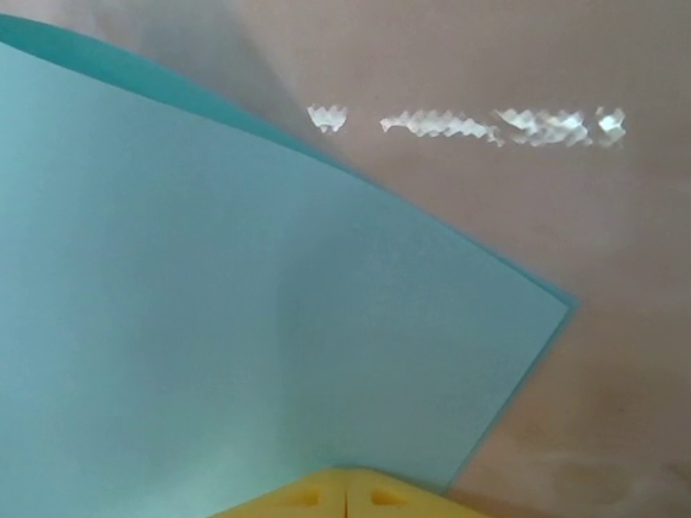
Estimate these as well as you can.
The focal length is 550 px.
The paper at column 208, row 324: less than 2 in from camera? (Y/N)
N
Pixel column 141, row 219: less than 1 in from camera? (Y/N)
N
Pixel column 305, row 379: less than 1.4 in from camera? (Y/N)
N
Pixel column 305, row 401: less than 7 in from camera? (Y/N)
Y
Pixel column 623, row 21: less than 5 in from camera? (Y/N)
Y
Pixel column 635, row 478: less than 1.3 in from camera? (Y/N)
N
